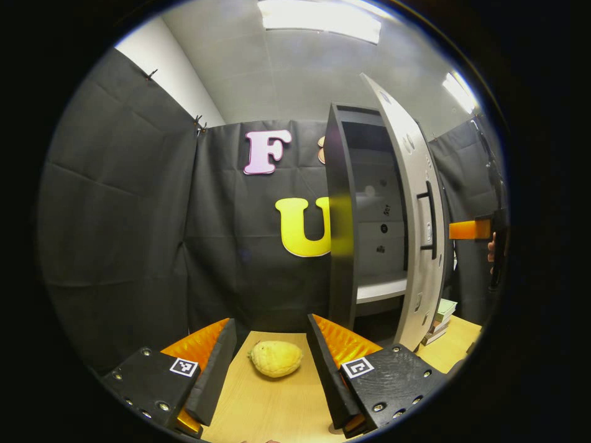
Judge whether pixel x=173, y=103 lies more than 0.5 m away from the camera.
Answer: Yes.
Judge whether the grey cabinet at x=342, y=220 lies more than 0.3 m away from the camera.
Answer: Yes.
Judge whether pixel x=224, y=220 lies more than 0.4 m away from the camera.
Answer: Yes.
